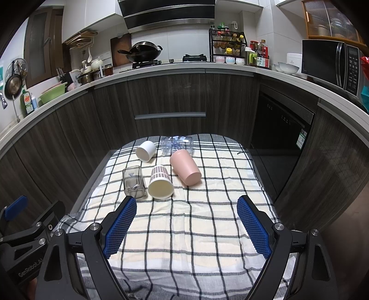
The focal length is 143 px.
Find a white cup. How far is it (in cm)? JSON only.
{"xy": [145, 150], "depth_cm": 51.1}
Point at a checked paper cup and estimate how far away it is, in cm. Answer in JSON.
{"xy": [161, 183], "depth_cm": 37.9}
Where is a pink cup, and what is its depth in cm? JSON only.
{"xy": [185, 170], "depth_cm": 42.5}
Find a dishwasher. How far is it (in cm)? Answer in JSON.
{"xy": [281, 129], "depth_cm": 63.8}
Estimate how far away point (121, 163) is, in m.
0.547
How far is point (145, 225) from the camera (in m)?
0.333
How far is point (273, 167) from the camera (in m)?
0.758
